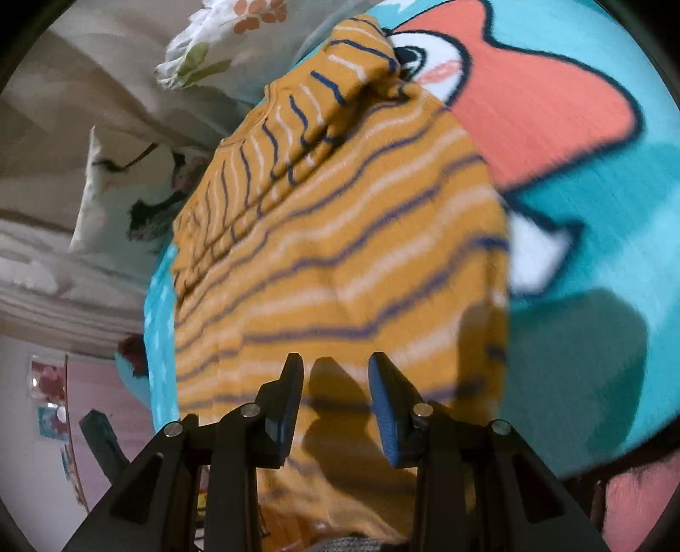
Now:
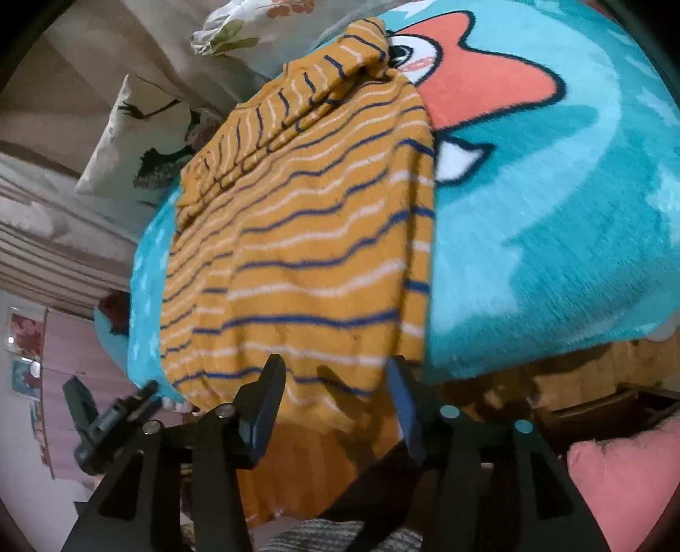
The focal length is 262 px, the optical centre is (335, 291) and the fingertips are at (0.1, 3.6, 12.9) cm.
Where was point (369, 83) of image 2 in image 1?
[380, 106]
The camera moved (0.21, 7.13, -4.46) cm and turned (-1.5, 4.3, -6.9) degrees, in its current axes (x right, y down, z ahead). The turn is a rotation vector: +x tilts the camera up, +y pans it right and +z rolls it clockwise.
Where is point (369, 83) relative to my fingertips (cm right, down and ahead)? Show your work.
Match in image 1: (380, 106)
Lens distortion: too large to triangulate
Estimated depth ≈ 18.5 cm
Right of the camera ≈ 3.1 cm
Down from the camera ≈ -19.4 cm
From the fingertips = (right, down, depth) − fingertips = (3.1, -19.4, 18.5) − (0.1, 3.6, 12.9) = (3.0, -23.0, 5.6) cm
Between the fingers? no
